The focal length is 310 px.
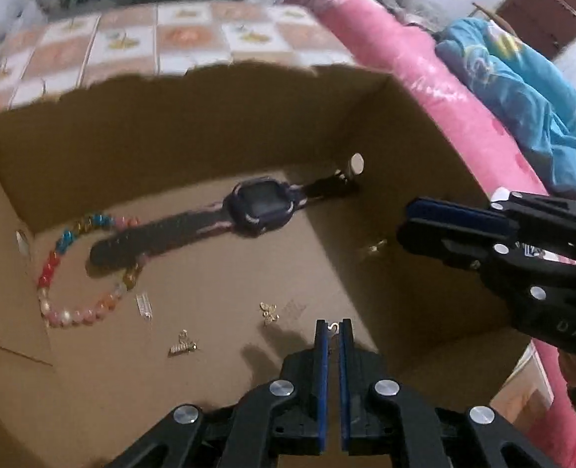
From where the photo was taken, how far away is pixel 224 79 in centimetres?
16.4

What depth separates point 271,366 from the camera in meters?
0.190

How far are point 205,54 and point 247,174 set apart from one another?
0.209m

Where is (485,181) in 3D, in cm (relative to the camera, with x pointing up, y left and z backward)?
(7.8, -26.7, -35.1)

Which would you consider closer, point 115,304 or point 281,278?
point 115,304

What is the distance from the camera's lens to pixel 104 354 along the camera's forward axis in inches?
6.21

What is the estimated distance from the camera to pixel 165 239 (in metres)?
0.201

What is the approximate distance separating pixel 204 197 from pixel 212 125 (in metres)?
0.061

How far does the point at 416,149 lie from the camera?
20.7 cm

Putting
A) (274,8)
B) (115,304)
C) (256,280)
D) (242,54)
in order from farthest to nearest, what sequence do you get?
(274,8)
(242,54)
(256,280)
(115,304)

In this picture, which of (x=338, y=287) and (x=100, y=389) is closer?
(x=100, y=389)

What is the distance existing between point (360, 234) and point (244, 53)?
288 mm

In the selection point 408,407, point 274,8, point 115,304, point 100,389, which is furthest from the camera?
point 274,8

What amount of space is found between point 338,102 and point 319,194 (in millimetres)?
82

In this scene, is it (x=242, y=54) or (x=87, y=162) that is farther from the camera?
(x=242, y=54)

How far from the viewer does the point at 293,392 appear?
74 millimetres

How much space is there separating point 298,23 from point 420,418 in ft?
1.845

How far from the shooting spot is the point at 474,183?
0.568 ft

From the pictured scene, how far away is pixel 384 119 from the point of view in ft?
0.742

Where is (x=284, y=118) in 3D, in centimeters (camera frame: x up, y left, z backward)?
(8.6, 0.4, -21.7)

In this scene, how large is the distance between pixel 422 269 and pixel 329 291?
0.248ft

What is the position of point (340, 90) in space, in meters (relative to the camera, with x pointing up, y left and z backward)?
(0.109, -0.036, -0.210)

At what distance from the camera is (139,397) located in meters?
0.154
